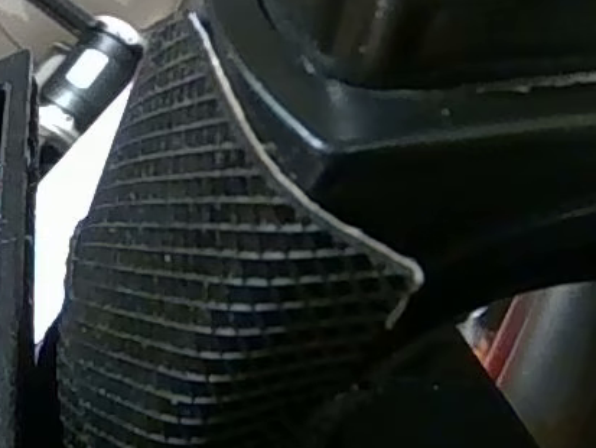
Who's closer to the camera, the spot at <85, 44> or the spot at <181, 263>? Answer in a sentence.
The spot at <181, 263> sits closer.
For the spot at <61, 28> and the spot at <221, 229>, how much farther from the camera is the first? Tell me briefly.
52.5 inches, approximately.
is the spot at <455, 422> more distant from the lens than the spot at <423, 218>
Write 1 for yes and 0 for no.
1
Tell me the distance between the camera and the spot at <158, 312>. Tell me briefly.
2.5 inches.
